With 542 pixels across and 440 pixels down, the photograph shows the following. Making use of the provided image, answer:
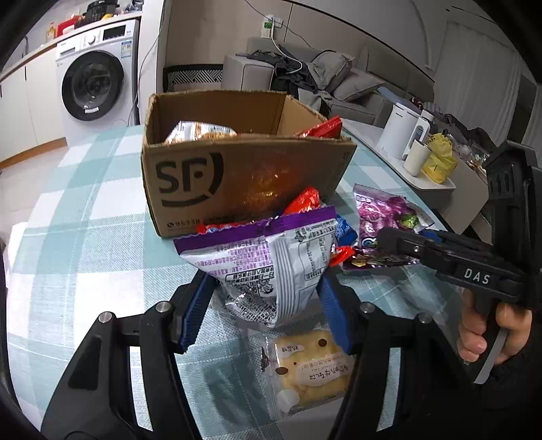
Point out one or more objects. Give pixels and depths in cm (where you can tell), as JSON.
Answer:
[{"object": "washing machine", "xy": [95, 81]}, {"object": "white kettle", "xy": [400, 129], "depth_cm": 85.3}, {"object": "candy bag", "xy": [383, 217], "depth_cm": 19.4}, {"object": "yellow cake packet", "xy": [312, 369]}, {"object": "purple-and-silver snack bag", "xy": [271, 264], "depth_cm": 10.3}, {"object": "open brown SF cardboard box", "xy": [244, 166], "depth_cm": 19.9}]

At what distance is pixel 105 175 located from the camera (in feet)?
0.961

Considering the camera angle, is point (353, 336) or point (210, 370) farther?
point (210, 370)

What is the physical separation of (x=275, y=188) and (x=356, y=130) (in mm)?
1140

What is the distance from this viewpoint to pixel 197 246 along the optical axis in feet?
0.338

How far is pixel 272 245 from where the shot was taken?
0.103 m

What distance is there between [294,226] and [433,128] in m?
1.960

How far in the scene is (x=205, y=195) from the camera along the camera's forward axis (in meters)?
0.208

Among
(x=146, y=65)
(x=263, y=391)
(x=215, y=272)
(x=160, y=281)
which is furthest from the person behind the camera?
(x=146, y=65)

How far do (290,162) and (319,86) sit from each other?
6.053ft

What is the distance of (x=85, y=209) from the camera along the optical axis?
232 millimetres

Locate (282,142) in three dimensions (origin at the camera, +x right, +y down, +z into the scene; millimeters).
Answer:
(17, -68, 195)

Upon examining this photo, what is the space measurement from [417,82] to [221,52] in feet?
10.970

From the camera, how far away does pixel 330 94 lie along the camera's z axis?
5.852ft

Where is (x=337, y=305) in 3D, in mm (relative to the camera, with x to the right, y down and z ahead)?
(33, 42, 84)

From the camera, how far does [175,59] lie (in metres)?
1.574

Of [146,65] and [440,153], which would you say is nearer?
[440,153]

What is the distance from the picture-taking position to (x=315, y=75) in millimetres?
1580
